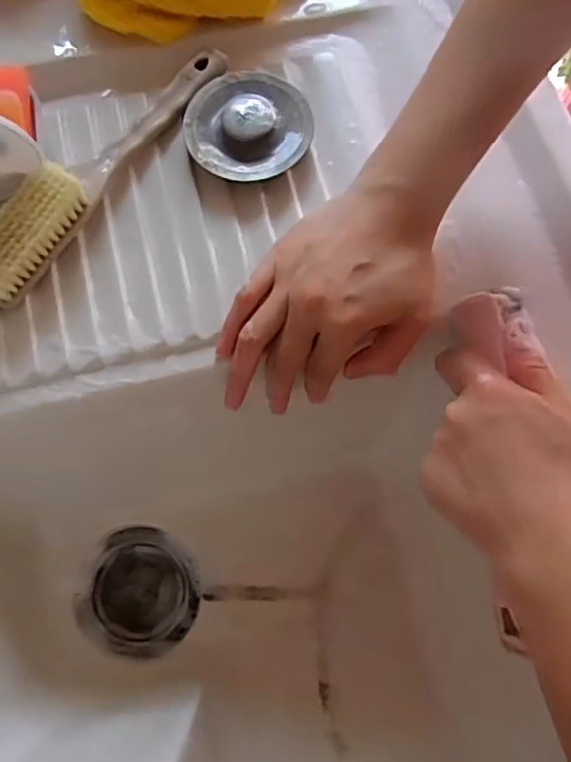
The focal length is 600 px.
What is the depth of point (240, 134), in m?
0.385
